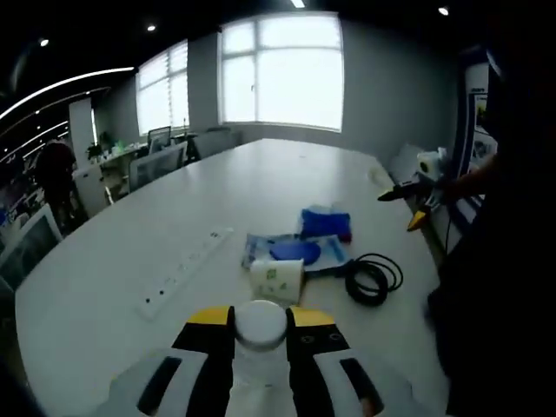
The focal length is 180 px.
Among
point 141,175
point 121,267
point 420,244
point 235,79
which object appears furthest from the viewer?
point 235,79

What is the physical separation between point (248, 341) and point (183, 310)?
10.29 inches

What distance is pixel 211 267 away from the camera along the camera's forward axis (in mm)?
364

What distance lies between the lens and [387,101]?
1400mm

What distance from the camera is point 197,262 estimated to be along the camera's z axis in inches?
14.69

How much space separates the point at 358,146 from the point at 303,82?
102.1cm

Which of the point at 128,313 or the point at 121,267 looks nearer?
the point at 128,313

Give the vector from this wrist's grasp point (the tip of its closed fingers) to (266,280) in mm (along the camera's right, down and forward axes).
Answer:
(-5, 43, 150)

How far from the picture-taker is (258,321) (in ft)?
0.288

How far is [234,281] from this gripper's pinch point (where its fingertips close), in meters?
0.231

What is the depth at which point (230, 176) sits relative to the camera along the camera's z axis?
794 mm

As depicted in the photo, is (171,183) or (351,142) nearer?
(171,183)

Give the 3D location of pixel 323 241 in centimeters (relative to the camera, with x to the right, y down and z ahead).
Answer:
(11.7, 5.0, 40.0)

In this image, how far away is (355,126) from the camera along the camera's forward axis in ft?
5.701

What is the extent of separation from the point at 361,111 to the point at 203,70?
2329 millimetres

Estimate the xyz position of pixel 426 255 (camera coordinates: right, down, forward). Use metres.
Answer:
(0.410, 0.096, 0.353)

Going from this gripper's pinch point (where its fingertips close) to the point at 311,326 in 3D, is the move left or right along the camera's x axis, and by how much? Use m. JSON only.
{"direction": "right", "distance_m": 0.022}

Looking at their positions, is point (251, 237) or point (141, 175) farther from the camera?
point (141, 175)

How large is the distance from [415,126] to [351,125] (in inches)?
31.53

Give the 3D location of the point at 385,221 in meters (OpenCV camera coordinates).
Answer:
(0.345, 0.005, 0.483)

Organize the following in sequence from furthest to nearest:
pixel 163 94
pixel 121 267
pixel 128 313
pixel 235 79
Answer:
pixel 163 94 > pixel 235 79 > pixel 121 267 > pixel 128 313

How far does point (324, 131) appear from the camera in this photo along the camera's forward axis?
1.938m

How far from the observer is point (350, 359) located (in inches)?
1.90

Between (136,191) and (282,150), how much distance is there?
92.9cm

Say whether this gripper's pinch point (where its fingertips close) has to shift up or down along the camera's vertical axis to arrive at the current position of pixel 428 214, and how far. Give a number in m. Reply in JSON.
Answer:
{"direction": "up", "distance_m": 0.061}

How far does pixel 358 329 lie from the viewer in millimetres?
237

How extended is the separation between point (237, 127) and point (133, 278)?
2.504 metres
